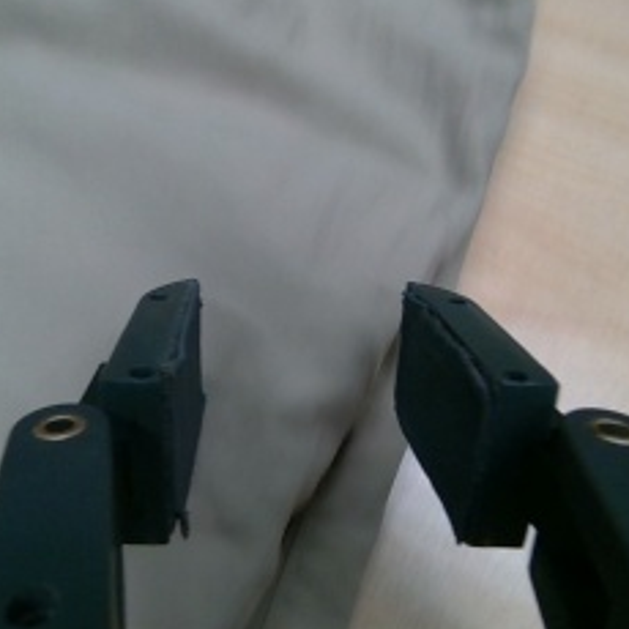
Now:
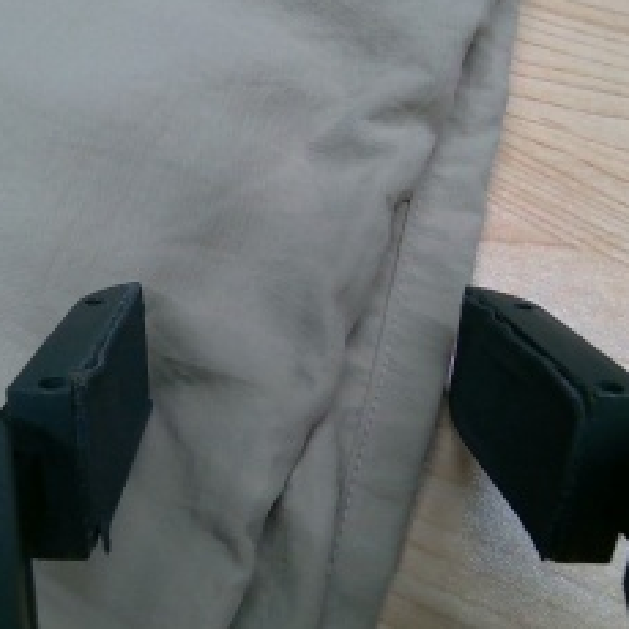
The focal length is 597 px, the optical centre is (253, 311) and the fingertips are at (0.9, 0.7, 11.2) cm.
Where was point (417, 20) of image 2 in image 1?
[451, 120]
